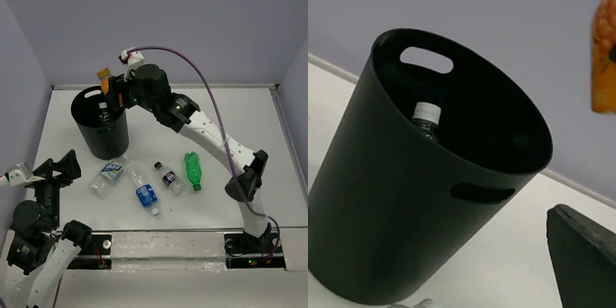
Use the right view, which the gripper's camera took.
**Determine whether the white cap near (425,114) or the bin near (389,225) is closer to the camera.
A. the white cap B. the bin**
B.

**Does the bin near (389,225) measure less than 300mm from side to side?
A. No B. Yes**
B.

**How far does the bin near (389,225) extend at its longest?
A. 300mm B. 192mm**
A.

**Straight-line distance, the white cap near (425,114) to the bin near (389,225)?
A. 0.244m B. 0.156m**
B.

